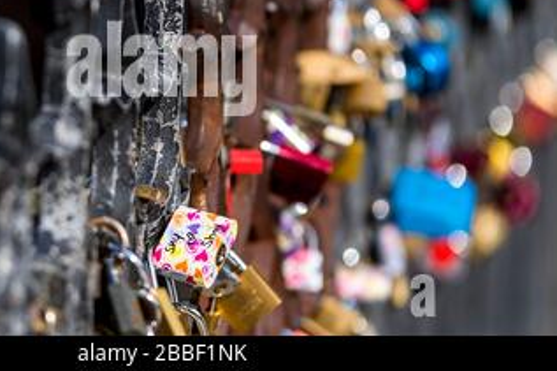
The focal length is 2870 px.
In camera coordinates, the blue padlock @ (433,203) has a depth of 1.81 meters.
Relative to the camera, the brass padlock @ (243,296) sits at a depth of 1.40 meters.
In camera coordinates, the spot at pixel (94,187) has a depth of 1.36 meters.
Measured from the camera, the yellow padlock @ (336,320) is 1.64 meters away.
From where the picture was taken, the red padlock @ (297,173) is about 1.51 meters away.
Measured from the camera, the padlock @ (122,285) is 1.33 meters away.
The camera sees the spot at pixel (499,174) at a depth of 2.08 meters.
